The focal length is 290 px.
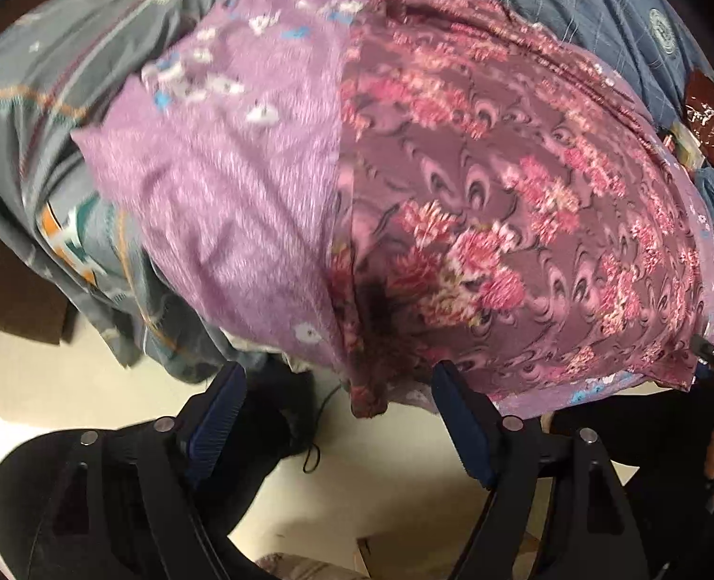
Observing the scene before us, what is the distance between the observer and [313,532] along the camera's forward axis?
15.75 inches

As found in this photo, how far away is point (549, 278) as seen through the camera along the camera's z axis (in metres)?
0.140

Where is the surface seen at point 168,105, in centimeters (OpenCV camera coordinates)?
(-10.6, -10.7, 11.6)

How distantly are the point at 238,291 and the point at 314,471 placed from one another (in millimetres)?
455

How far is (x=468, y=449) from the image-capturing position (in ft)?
0.251

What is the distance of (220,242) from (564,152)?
229 mm

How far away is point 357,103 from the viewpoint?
5.26 inches

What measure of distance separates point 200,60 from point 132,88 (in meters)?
0.057

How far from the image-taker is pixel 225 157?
112 millimetres

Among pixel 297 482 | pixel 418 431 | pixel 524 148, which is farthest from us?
pixel 418 431

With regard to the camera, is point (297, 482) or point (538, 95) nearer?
point (538, 95)

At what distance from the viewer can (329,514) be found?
0.417 metres

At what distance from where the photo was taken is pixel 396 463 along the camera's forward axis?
0.464 m

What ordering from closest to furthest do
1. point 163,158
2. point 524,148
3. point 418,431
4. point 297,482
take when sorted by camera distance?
point 163,158, point 524,148, point 297,482, point 418,431

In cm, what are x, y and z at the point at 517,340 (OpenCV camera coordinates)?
(9.5, 3.0, 15.1)

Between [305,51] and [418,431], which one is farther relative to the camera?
[418,431]

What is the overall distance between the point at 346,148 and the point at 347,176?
0.052 ft

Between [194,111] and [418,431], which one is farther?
[418,431]

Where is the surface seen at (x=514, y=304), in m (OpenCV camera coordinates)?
(0.085, 0.008, 0.140)

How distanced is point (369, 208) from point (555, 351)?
0.153m

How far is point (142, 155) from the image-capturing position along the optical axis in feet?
0.351

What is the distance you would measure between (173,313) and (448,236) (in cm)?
20.0

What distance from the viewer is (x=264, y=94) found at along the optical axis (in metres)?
0.133
